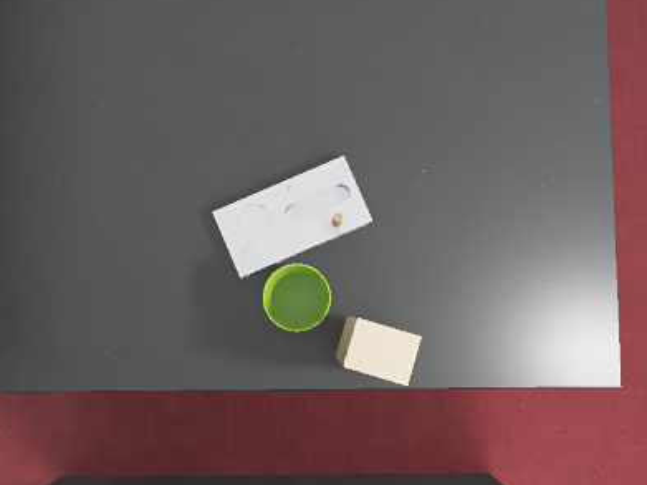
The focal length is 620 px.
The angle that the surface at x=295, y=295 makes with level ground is 0°.
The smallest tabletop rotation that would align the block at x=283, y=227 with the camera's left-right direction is 23°.
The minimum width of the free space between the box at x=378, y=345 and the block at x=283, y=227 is 10 cm.
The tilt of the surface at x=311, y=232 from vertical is 90°.
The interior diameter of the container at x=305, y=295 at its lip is 8 cm.
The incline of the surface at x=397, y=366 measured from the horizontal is 0°.
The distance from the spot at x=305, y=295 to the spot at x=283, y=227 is 10 cm.
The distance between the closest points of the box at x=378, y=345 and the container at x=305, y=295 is 3 cm.
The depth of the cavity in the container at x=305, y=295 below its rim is 9 cm.
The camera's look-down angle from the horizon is 83°.
